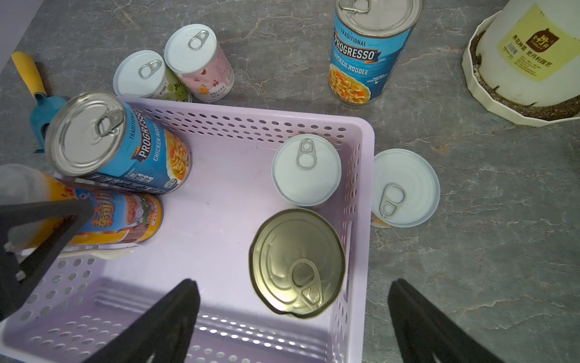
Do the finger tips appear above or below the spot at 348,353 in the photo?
above
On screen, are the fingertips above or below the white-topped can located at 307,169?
below
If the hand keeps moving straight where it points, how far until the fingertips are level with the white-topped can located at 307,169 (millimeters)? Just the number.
134
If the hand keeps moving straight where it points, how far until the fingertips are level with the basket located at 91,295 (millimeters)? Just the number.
105
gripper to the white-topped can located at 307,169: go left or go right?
right
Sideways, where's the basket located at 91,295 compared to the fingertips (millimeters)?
left by 256
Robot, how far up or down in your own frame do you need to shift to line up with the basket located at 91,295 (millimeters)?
down by 155
